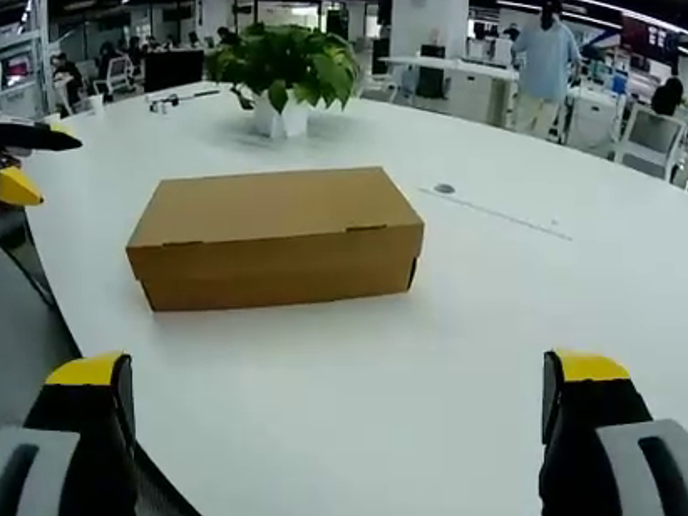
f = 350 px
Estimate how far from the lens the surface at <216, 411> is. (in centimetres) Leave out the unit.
26.8

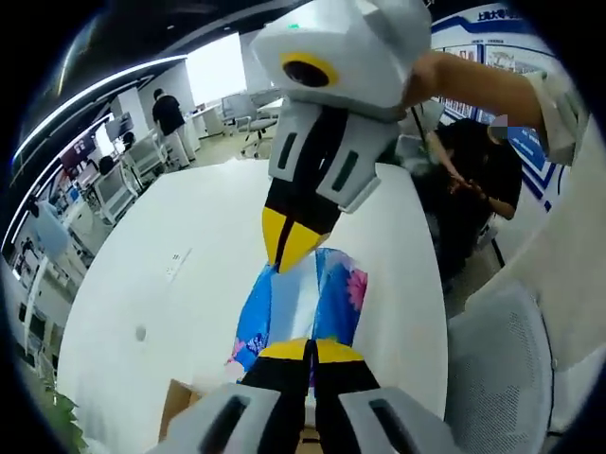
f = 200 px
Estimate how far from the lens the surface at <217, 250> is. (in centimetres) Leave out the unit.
42.0

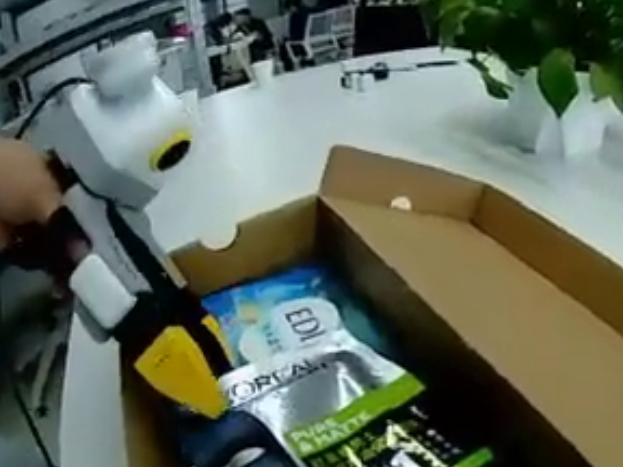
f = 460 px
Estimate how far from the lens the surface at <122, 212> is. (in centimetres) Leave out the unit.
24.6

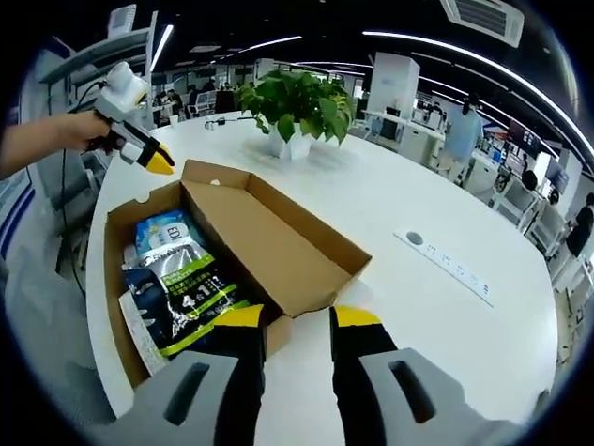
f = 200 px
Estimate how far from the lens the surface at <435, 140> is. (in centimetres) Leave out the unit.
239.7

